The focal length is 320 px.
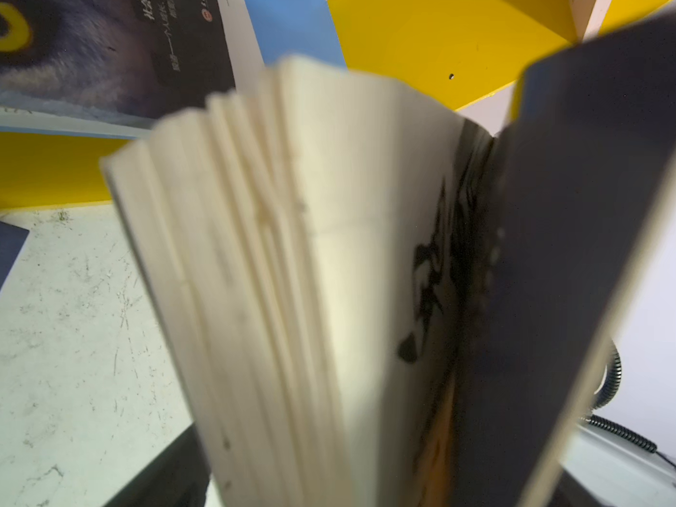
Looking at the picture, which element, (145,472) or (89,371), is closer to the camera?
(145,472)

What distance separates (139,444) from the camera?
29.0 cm

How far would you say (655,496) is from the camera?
0.26m

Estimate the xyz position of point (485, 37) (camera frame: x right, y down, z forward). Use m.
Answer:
(0.167, -0.227, 0.360)

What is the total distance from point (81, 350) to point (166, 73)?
224 mm

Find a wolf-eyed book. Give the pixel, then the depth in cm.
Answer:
(68, 46), 13.5 cm

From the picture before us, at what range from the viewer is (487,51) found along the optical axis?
1.185 feet

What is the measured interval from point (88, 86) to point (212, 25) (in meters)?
0.09

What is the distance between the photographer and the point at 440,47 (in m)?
0.39

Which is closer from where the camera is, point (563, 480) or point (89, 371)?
point (563, 480)

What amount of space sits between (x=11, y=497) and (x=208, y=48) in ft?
0.98

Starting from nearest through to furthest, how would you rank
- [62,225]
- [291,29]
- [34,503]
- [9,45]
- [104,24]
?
1. [9,45]
2. [104,24]
3. [34,503]
4. [62,225]
5. [291,29]

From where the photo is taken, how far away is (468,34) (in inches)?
14.49

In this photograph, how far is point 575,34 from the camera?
31.7 centimetres

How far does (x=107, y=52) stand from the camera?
14.7 centimetres

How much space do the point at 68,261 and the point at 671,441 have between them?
2.893 feet

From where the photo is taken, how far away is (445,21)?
37.8 centimetres

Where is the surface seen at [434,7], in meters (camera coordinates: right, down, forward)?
(0.116, -0.272, 0.382)
